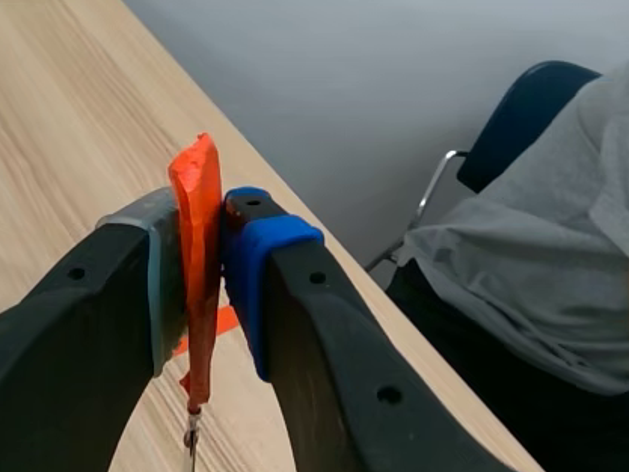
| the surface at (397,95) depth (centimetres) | 95 |
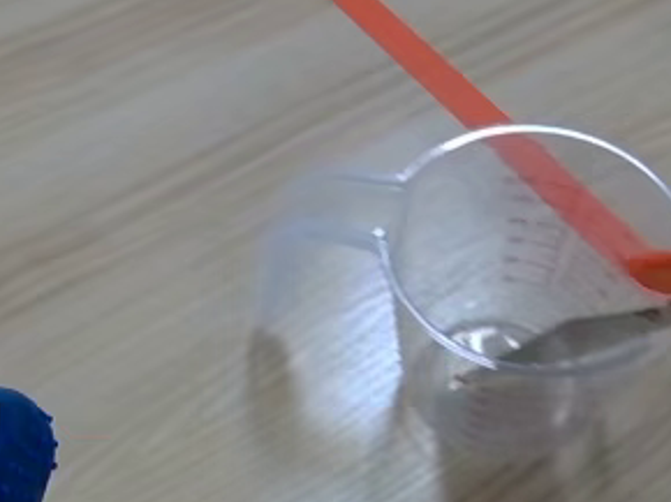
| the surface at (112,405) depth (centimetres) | 34 |
